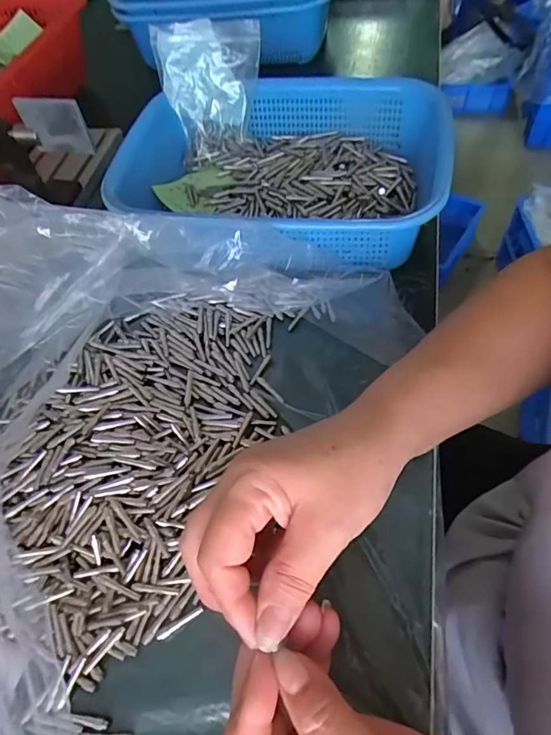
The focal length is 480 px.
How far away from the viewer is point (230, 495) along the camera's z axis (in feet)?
0.727

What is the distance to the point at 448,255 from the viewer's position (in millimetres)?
1425

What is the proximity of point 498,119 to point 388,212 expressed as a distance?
1.965m

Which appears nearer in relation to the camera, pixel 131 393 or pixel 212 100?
pixel 131 393

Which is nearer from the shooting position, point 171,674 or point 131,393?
point 171,674

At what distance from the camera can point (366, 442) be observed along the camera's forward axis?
0.228 metres

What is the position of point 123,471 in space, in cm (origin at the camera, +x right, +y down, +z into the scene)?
(-10.2, 7.0, 32.0)

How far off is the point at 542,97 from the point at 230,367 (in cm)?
175.1

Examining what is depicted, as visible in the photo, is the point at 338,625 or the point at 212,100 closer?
the point at 338,625

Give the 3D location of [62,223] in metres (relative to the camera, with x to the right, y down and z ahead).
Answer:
(-0.125, -0.085, 0.281)

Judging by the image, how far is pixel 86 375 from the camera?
0.374m

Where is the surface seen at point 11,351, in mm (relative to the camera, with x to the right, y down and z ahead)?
(-192, -11, 347)

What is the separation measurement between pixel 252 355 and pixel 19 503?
0.191 meters

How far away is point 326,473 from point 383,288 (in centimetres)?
20.6

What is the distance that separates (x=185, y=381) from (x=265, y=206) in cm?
19.2

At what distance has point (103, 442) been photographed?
334 mm

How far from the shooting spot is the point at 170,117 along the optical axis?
489 mm

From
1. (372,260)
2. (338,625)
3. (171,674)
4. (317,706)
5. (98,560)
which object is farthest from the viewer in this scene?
(372,260)

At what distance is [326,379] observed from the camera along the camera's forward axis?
1.175ft

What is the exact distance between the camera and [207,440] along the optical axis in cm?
34.1

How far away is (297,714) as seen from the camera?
0.202m

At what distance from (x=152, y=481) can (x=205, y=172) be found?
350 mm

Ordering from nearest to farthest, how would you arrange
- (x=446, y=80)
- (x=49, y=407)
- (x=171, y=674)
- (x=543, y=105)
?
(x=171, y=674) < (x=49, y=407) < (x=543, y=105) < (x=446, y=80)
